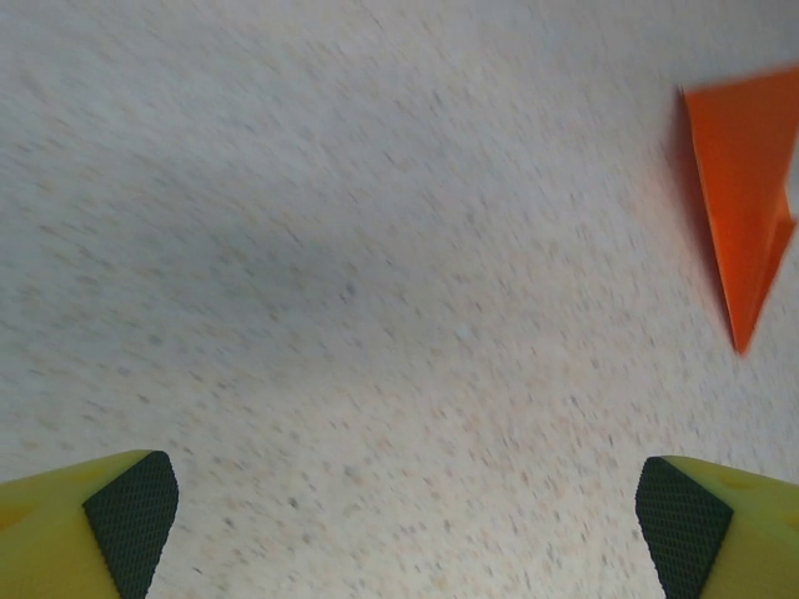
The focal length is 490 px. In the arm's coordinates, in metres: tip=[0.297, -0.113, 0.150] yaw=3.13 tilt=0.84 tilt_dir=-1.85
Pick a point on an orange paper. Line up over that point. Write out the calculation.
Orange paper: pixel (744, 121)
Spot straight below the gripper: (318, 469)
Offset right in the picture ≈ 0.259 m
Offset up in the picture ≈ 0.218 m
Picture right, in the arm's axes = (cos(yaw), sin(yaw)) = (cos(3.13), sin(3.13)) = (-1.000, 0.012)
Picture up, in the arm's axes = (-sin(yaw), cos(yaw)) = (-0.012, -1.000)
Move = offset right × picture right + offset up × picture up = 0.259 × (-1.000, 0.012) + 0.218 × (-0.012, -1.000) = (-0.262, -0.215) m
New position = tip + move = (0.297, -0.113) + (-0.262, -0.215) = (0.035, -0.328) m
Distance to move = √((-0.262)² + (-0.215)²) = 0.339 m
Lined up to begin with (within 0.02 m)? 0.339 ≥ 0.02, so no
